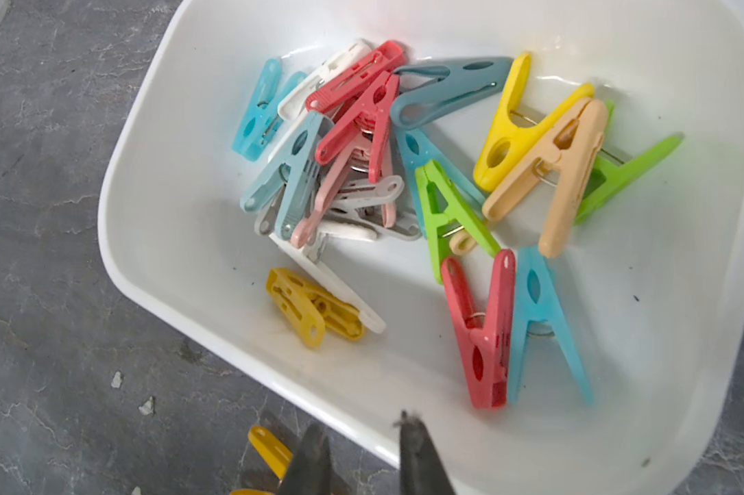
(1) How much reach is still needed along the approach axis to get level with the part-filled storage box seen at (x=668, y=18), in cm? Number only.
Solution: 9.4
(2) how much do we shift the wrist sideways to center the fingers on the part-filled storage box seen at (x=668, y=18)
In cm, please.
Solution: 9.9 right
(3) Looking at the wrist feed, should the fingers be moved up or down to point at the part-filled storage box seen at (x=668, y=18)?
Solution: up
